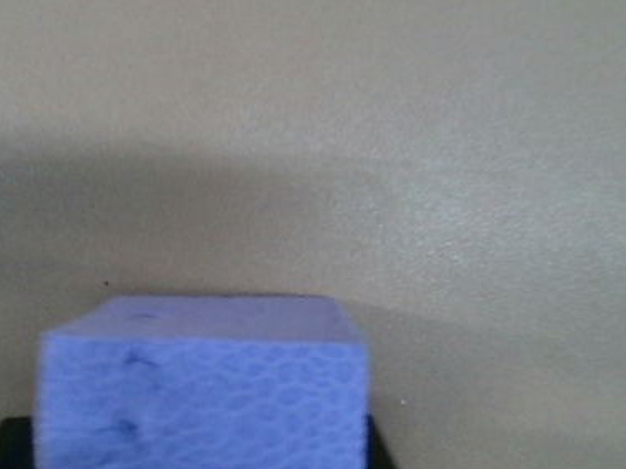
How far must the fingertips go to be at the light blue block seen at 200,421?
5.7 cm

